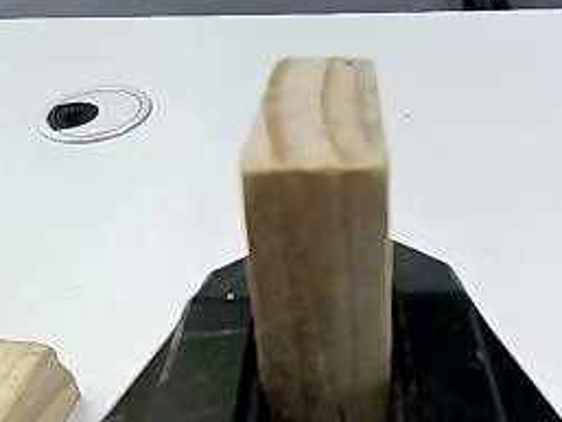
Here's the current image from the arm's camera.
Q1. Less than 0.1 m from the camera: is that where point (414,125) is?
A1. No

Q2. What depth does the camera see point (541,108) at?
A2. 0.336 m

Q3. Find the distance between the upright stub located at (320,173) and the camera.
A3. 0.058 m

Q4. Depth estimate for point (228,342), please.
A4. 0.069 m

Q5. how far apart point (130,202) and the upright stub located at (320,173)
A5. 0.257 m

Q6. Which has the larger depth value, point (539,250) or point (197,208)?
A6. Point (197,208)

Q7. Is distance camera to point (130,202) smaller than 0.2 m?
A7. No

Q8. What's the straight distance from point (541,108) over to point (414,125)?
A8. 0.067 m

